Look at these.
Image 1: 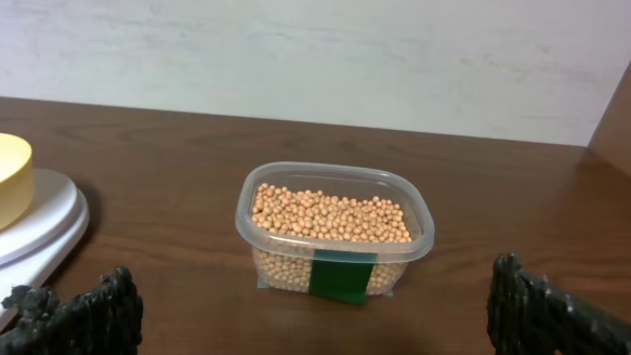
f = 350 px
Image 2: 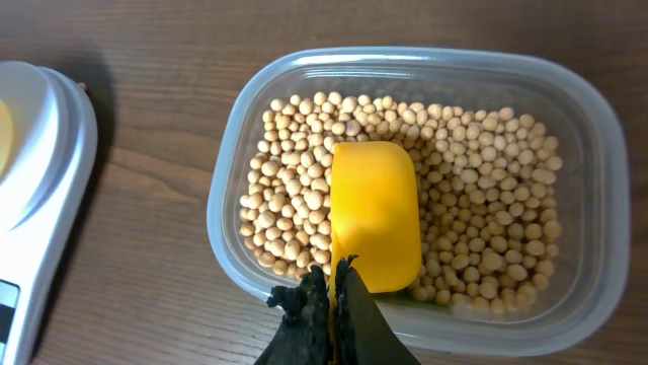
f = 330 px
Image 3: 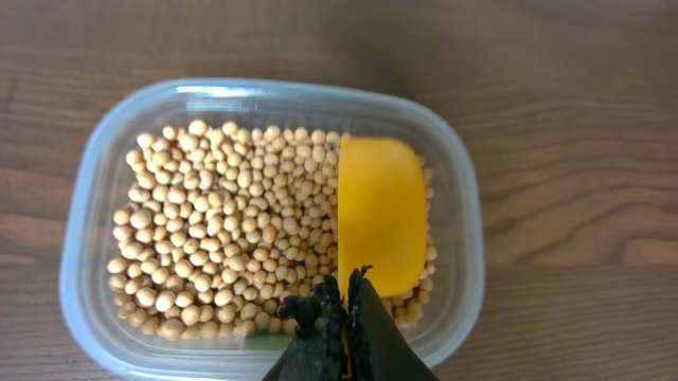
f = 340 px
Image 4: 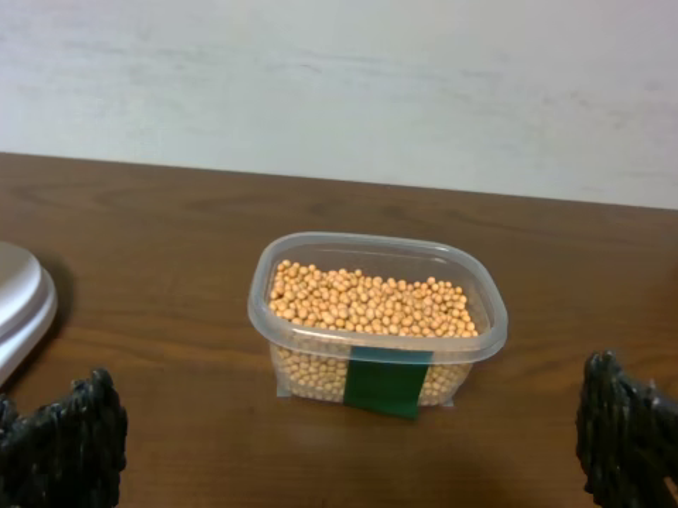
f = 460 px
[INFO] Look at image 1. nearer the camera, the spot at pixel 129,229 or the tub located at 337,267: tub located at 337,267
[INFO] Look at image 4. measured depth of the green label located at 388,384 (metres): 0.28
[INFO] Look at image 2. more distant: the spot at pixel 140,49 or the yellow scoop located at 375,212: spot at pixel 140,49
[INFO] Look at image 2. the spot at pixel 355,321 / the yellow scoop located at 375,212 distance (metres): 0.06
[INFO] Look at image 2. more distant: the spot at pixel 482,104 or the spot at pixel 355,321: spot at pixel 482,104
